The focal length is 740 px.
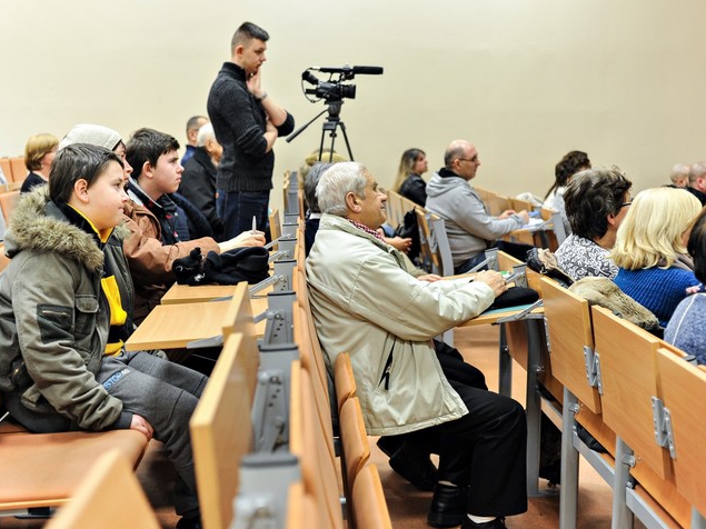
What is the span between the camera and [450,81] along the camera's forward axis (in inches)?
279

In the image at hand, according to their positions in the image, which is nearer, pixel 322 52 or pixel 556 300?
pixel 556 300

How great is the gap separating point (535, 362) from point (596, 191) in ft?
2.01

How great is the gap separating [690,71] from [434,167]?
2.74 m

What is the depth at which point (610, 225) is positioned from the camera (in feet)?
8.22

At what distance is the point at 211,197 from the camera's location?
4.39 meters

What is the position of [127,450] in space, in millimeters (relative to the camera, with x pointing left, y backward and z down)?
(533, -1750, 440)

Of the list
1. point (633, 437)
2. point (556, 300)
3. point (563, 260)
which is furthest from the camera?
point (563, 260)

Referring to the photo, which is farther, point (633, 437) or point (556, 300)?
point (556, 300)

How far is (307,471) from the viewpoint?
2.54 feet

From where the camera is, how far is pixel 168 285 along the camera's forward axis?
8.83 ft

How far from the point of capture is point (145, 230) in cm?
273

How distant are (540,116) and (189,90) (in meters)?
3.37

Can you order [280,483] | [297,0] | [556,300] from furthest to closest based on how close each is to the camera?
[297,0] > [556,300] > [280,483]

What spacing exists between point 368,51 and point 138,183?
4.45 m

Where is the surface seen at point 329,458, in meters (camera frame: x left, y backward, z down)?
(0.04, -1.29, 0.34)

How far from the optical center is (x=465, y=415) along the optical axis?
2101 mm

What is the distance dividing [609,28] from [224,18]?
370cm

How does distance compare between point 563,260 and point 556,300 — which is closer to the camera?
point 556,300

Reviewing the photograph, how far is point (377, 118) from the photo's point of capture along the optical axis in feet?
23.1

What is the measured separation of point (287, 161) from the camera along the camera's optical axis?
23.0 ft

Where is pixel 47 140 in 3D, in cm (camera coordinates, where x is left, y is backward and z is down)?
(175, -424, -71)

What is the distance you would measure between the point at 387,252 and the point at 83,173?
0.87m
